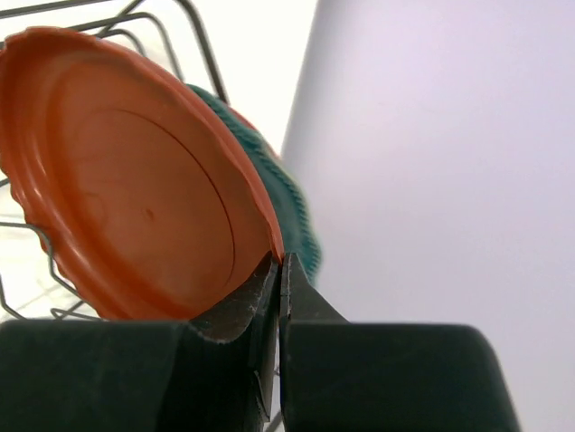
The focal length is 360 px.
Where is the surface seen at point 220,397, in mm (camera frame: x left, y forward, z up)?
(9, 50, -25)

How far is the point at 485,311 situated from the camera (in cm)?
30.4

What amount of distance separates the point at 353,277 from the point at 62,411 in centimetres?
38.6

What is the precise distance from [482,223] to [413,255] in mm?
72

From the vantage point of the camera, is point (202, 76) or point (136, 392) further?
point (202, 76)

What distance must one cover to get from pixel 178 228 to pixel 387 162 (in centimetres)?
28.0

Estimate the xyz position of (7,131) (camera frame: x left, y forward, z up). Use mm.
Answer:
(138, 175, 41)

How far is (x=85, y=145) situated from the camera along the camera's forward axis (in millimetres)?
174

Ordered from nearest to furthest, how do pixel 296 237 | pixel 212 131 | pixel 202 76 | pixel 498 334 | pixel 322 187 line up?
pixel 212 131 → pixel 296 237 → pixel 498 334 → pixel 202 76 → pixel 322 187

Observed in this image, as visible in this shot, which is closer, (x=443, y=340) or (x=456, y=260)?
(x=443, y=340)

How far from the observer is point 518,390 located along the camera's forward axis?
0.280m

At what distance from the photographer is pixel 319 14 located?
18.52 inches

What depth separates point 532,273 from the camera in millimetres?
284

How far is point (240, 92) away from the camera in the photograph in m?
0.391

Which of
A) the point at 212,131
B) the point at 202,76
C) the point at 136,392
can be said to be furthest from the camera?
the point at 202,76

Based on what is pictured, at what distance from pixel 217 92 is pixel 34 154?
0.212 metres

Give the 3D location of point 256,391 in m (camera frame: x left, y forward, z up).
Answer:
(0.006, 0.068, -0.034)

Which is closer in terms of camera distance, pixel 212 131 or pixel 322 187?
pixel 212 131

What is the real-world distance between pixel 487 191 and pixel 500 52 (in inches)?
5.18

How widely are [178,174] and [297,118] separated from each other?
1.129 feet

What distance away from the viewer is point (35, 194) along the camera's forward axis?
7.60 inches

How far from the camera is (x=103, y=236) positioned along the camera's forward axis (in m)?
0.198

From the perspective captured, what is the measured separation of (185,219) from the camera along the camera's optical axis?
0.169m
